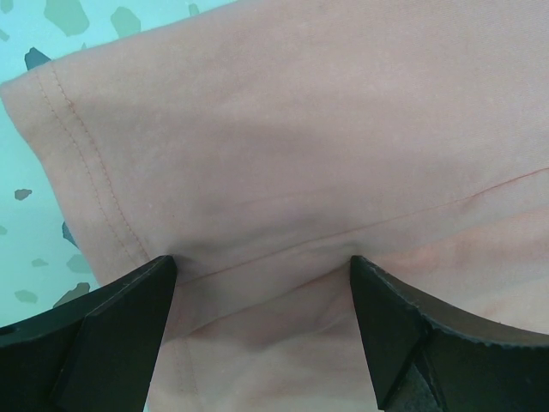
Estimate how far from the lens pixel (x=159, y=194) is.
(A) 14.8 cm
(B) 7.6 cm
(A) 14.8 cm
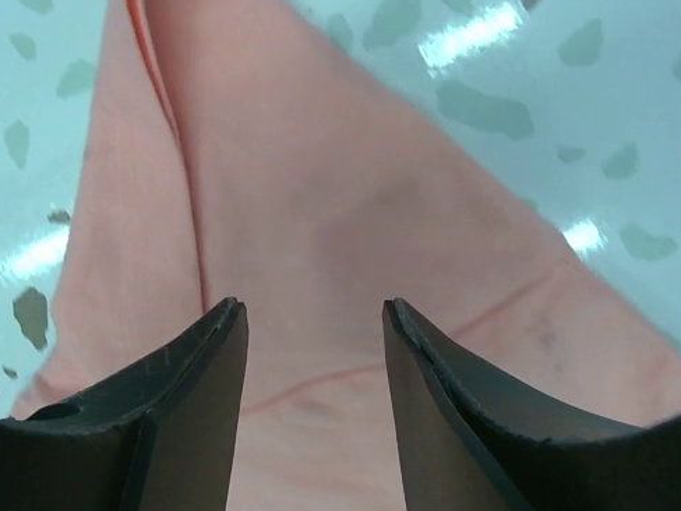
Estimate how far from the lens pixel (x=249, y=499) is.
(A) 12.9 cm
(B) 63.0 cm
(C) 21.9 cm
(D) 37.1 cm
(C) 21.9 cm
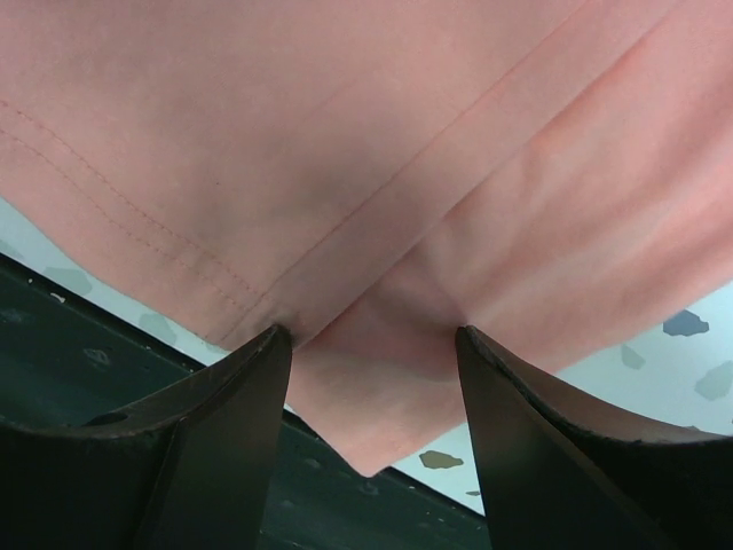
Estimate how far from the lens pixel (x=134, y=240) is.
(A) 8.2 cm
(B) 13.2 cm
(B) 13.2 cm
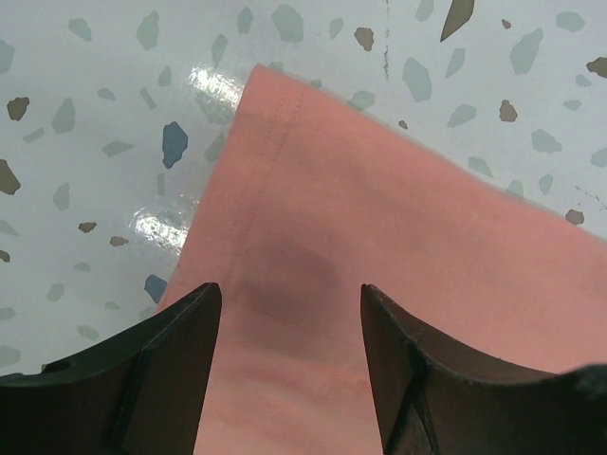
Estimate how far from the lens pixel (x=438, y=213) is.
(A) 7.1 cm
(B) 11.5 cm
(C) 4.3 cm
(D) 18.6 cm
(D) 18.6 cm
